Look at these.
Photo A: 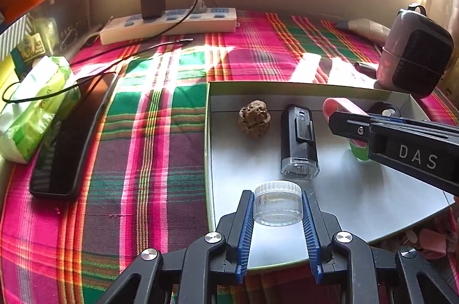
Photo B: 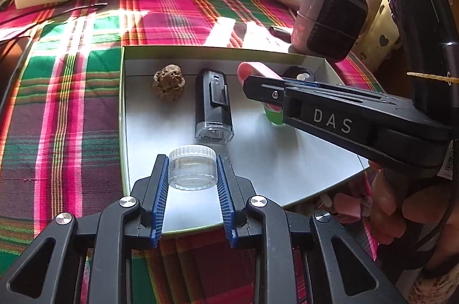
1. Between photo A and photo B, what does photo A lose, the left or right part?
right
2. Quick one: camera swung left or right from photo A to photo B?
right
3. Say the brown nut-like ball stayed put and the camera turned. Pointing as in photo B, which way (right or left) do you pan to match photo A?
left
